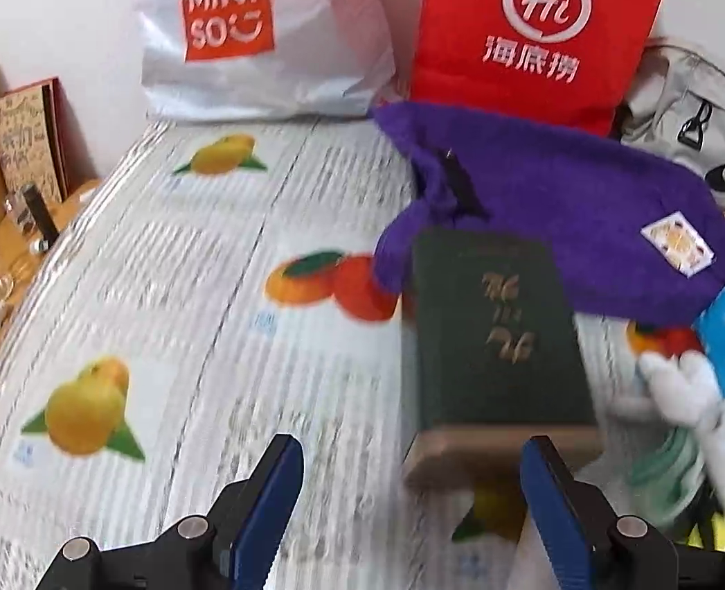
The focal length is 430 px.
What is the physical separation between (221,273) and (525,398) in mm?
198

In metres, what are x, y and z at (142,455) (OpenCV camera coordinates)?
(-0.115, 0.078, 0.187)

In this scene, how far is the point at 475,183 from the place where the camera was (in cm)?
33.9

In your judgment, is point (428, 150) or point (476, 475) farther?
point (428, 150)

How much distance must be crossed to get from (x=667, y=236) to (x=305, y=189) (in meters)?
0.327

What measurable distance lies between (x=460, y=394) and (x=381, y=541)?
0.081 meters

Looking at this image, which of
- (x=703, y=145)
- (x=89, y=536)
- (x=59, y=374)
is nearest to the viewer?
(x=89, y=536)

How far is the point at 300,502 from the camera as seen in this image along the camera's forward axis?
0.180 metres

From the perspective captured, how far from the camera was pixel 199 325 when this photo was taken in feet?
0.785

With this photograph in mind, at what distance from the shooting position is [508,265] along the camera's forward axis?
200mm

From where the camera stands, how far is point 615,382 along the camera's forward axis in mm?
232

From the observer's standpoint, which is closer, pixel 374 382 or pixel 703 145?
pixel 374 382

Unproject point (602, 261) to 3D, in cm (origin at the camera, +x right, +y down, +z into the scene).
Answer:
(18.5, -2.9, 29.3)

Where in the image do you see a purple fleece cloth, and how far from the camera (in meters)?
(565, 206), 0.334 meters

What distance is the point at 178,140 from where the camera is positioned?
0.367 m

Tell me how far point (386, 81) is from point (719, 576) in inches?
17.60

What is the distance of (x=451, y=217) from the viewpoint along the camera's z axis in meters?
0.293

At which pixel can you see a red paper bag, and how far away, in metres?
[537,5], 0.306 metres

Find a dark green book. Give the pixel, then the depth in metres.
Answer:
(489,331), 0.174 metres

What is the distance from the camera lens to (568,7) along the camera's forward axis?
0.299 m
